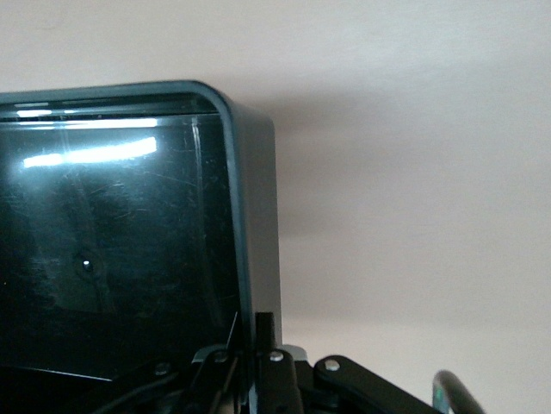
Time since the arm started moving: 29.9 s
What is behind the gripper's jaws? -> A dark, glossy container with rounded corners is just behind the jaws.
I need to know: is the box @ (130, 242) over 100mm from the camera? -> Yes
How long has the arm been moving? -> 29.9 s
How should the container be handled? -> Grip it gently by its rim or side wall to avoid scratching the glossy surface.
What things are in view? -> Dark glossy container, black gripper, part of a cable-like loop, pale surface
